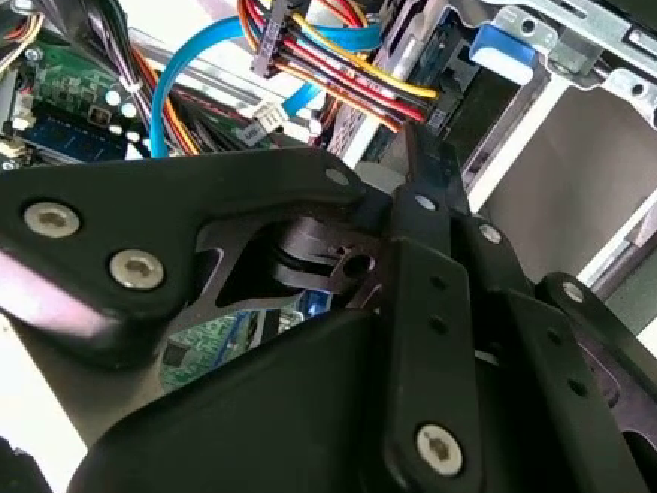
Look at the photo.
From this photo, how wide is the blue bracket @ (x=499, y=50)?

About 1.1 cm.

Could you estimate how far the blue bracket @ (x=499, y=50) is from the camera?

Approximately 14.8 cm.

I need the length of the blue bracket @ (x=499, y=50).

Roughly 1.7 cm at its longest.

